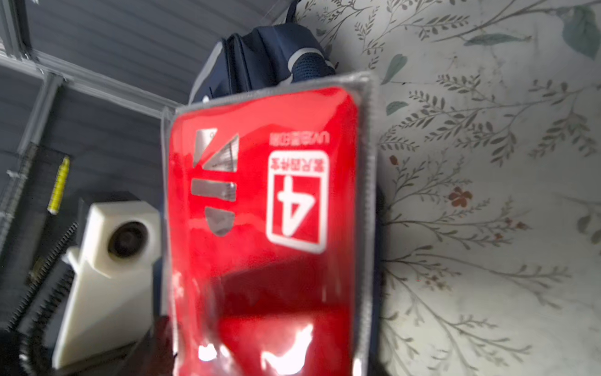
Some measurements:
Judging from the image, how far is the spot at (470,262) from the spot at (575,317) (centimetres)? 5.2 cm.
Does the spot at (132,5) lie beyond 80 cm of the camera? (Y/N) N.
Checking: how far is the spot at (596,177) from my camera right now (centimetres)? 19.0 cm.
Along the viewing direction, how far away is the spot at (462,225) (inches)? 9.3 in.
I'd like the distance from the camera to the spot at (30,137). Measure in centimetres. 67.2 cm.
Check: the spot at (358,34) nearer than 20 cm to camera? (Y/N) N.
